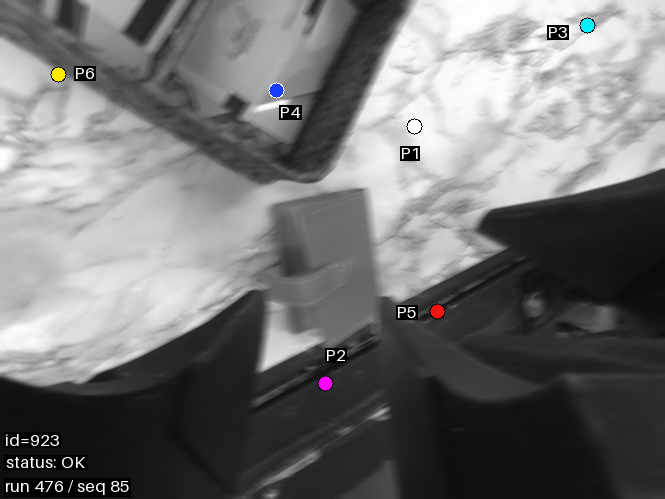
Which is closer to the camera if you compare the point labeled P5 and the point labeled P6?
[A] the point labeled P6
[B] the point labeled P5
[A]
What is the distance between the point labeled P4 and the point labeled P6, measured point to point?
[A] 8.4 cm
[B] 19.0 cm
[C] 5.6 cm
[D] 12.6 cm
[D]
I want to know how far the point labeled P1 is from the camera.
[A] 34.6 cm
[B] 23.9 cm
[A]
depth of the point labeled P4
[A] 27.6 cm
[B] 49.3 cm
[A]
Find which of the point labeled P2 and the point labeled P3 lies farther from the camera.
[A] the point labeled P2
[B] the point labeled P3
[B]
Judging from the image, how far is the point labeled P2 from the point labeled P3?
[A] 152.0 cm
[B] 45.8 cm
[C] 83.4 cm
[B]
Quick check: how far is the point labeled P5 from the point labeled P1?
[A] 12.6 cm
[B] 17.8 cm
[B]
